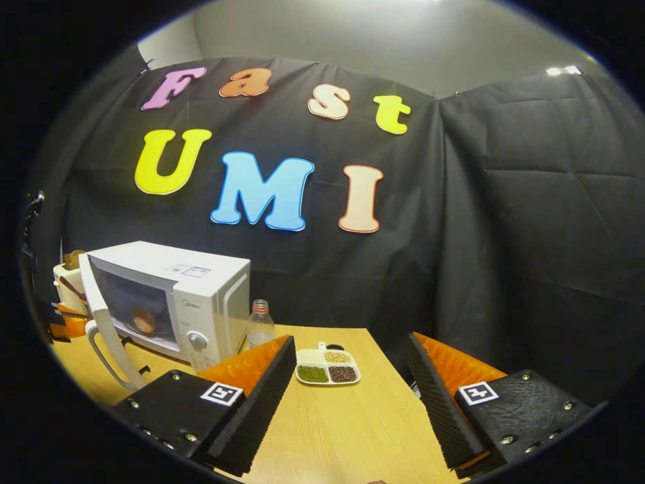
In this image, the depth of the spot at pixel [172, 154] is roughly 708 millimeters.
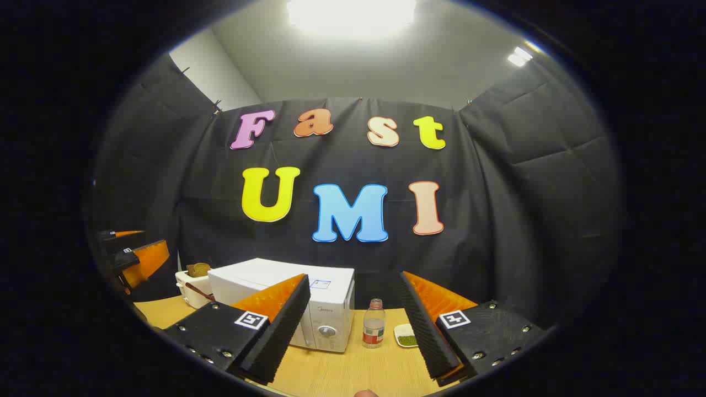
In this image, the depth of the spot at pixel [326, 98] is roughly 1052 millimeters.
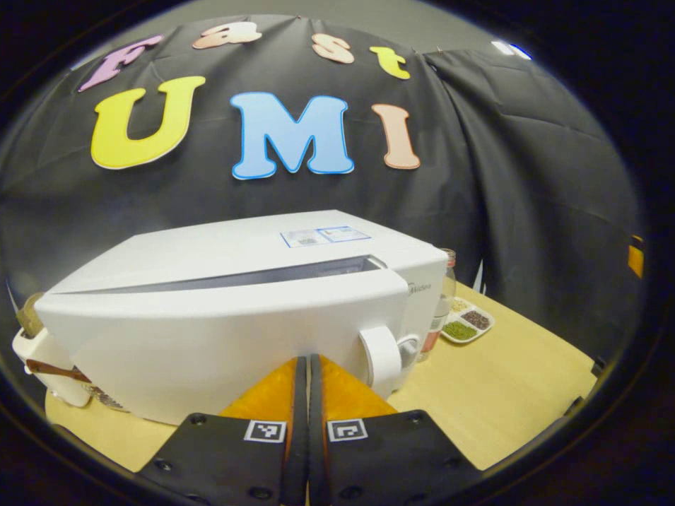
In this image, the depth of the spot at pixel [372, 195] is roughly 696 millimeters.
